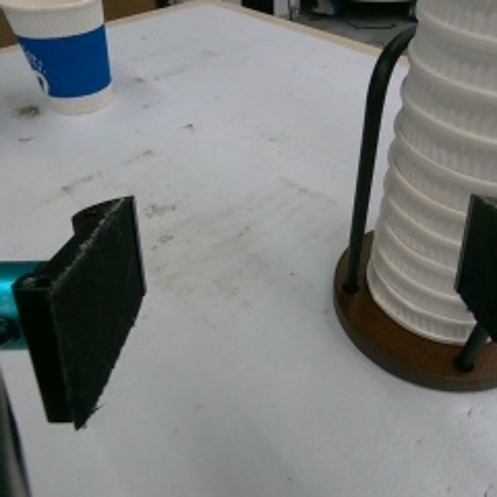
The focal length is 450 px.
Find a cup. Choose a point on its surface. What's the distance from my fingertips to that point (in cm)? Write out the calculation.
Where the fingertips would meet: at (300, 274), depth ≈ 11.2 cm
Cup: at (59, 30), depth ≈ 35.3 cm
Ahead = object depth - fingertip depth = 35.3 - 11.2 = 24.1 cm
Right of the fingertips ≈ -17.1 cm
Down from the fingertips ≈ -17.8 cm
Distance = √(ahead² + right² + down²) = √(24.1² + (-17.1)² + (-17.8)²) = 34.5 cm
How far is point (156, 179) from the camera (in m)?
0.328
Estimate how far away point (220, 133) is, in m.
0.377
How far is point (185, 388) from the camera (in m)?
0.204
